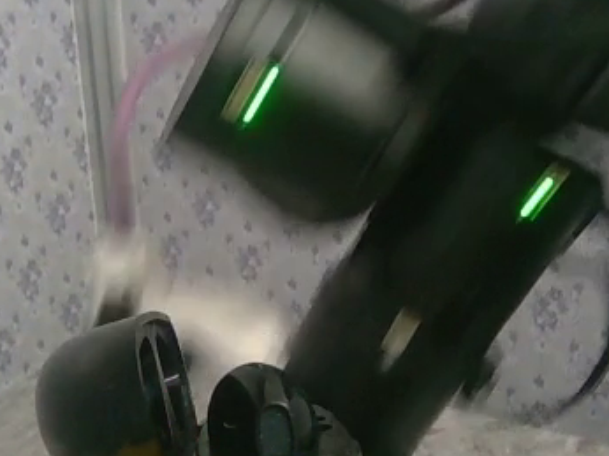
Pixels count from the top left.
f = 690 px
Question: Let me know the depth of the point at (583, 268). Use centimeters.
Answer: It's roughly 67.7 centimeters from the lens.

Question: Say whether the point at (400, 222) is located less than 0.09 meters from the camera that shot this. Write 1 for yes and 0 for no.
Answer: 0

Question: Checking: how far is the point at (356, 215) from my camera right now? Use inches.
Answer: It's 7.4 inches away.

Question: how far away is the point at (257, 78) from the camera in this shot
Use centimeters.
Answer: 17.3 centimeters or so.

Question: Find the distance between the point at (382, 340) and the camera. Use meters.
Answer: 0.193 meters or so.

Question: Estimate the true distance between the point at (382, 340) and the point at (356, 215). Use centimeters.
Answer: Roughly 3.6 centimeters.

